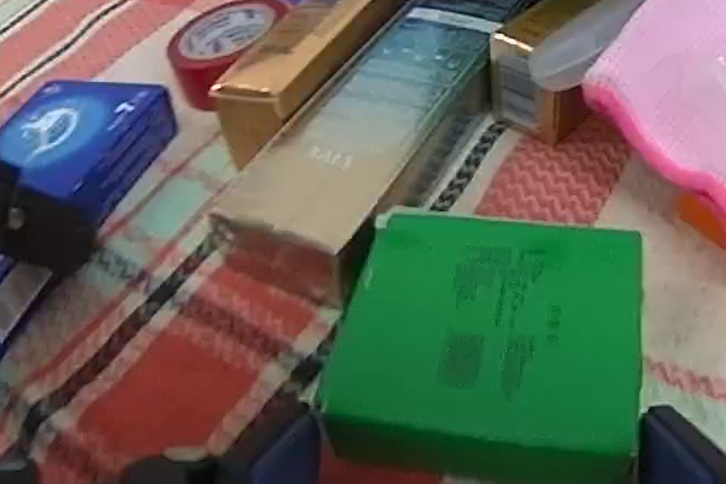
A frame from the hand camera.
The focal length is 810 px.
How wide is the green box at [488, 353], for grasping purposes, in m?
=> 0.053
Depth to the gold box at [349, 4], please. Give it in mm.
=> 256
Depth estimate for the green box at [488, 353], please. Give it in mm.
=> 139
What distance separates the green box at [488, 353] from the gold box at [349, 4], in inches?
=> 6.1
